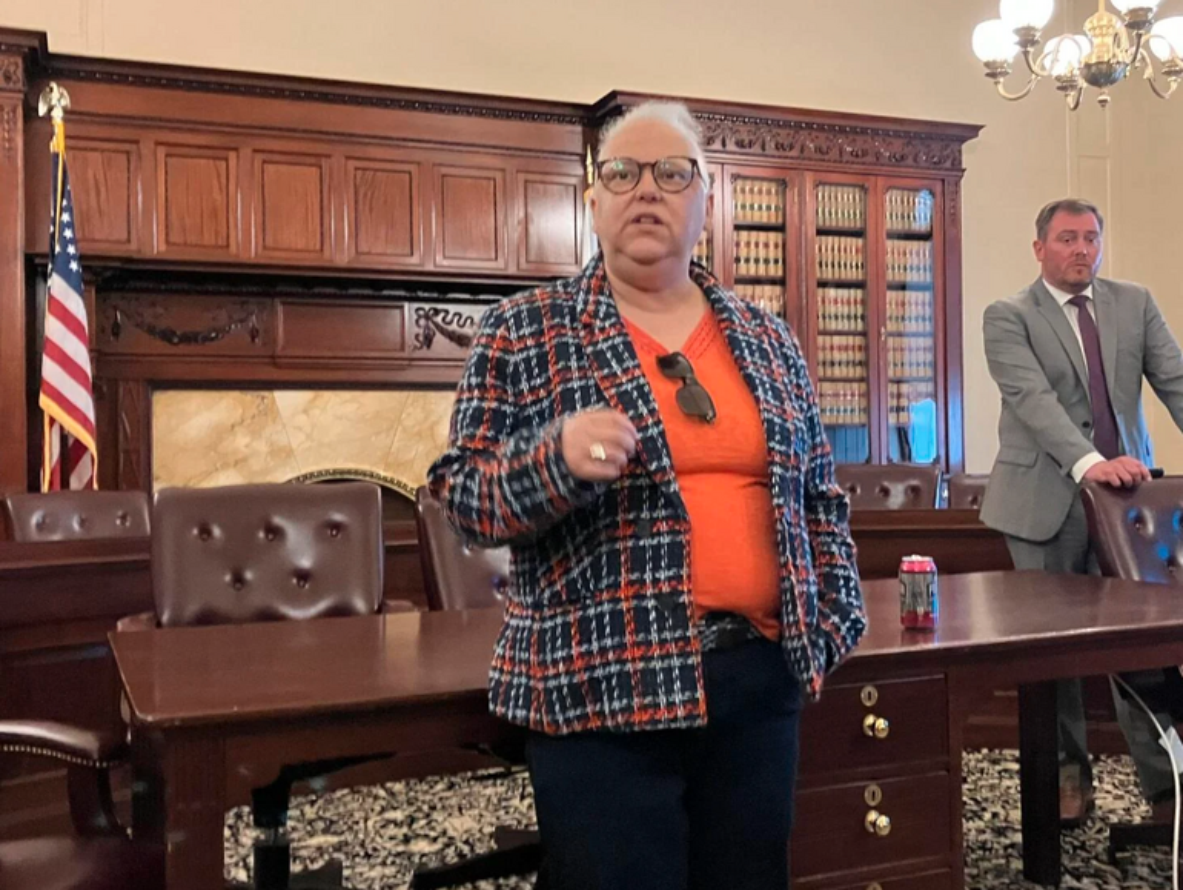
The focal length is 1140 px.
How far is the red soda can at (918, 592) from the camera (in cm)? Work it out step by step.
Edges: (917, 554), (920, 630)
True size ≈ 13.2 cm
Size in the image = sqrt((920 - 917)^2 + (630 - 554)^2) = 76 px
Distance from the camera = focal length * true size / size in the image = 1140 * 13.2 / 76 = 198.0 cm
